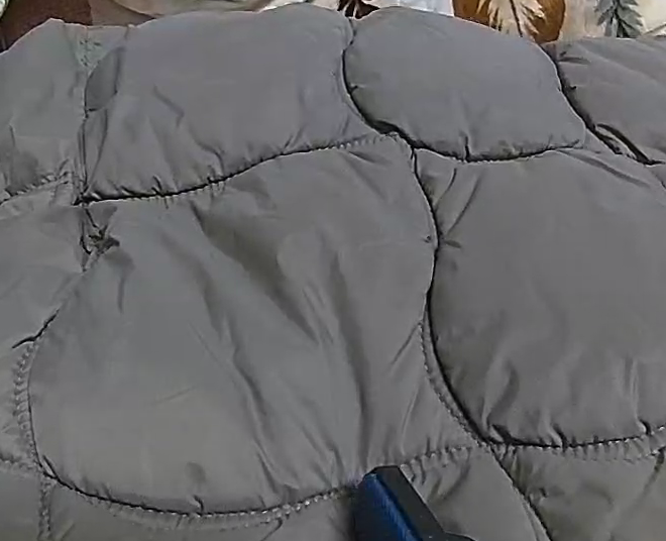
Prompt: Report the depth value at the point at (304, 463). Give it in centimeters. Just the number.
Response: 9.9

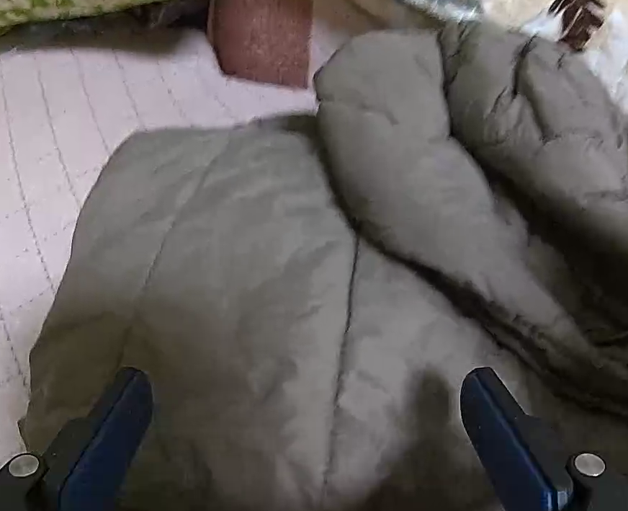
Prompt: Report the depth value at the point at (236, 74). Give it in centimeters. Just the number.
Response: 38.3

